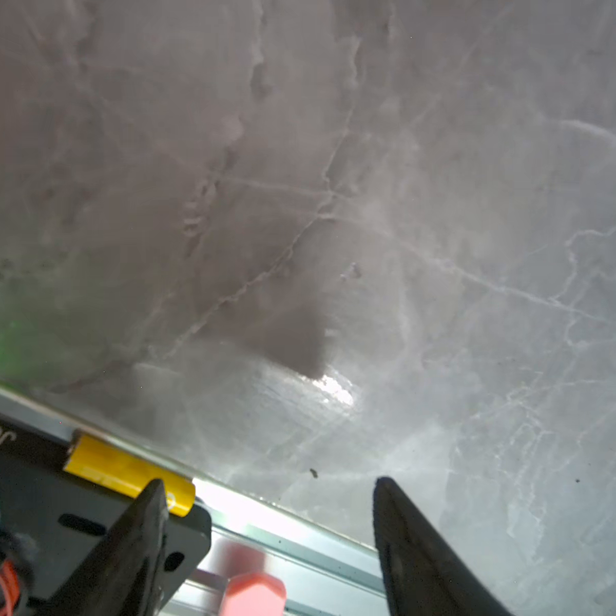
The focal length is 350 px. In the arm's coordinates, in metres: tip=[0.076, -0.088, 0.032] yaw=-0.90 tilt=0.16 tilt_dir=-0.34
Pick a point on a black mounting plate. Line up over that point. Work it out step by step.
Black mounting plate: at (26, 480)
Going straight down, the gripper lands at: (257, 426)
Gap right in the image ≈ -0.070 m
Gap up in the image ≈ -0.003 m
Image right, in the arm's axes = (cos(yaw), sin(yaw)) = (cos(-0.90), sin(-0.90)) = (0.622, -0.783)
Image up, in the arm's axes = (-sin(yaw), cos(yaw)) = (0.783, 0.622)
Move = gap right · image right + gap up · image up = -0.070 · (0.622, -0.783) + (-0.003) · (0.783, 0.622) = (-0.046, 0.053) m
New position = tip + move = (0.076, -0.088) + (-0.046, 0.053) = (0.030, -0.035) m
Length of the move = √((-0.046)² + 0.053²) = 0.070 m
Lined up to begin with (within 0.02 m)? 0.070 ≥ 0.02, so no
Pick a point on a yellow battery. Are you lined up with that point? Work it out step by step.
Yellow battery: at (128, 473)
Going straight down, the gripper lands at: (257, 426)
Gap right in the image ≈ -0.043 m
Gap up in the image ≈ -0.009 m
Image right, in the arm's axes = (cos(yaw), sin(yaw)) = (cos(-0.90), sin(-0.90)) = (0.622, -0.783)
Image up, in the arm's axes = (-sin(yaw), cos(yaw)) = (0.783, 0.622)
Move = gap right · image right + gap up · image up = -0.043 · (0.622, -0.783) + (-0.009) · (0.783, 0.622) = (-0.034, 0.028) m
New position = tip + move = (0.076, -0.088) + (-0.034, 0.028) = (0.042, -0.060) m
Length of the move = √((-0.034)² + 0.028²) = 0.044 m
Lined up (within 0.02 m)? 0.044 ≥ 0.02, so no
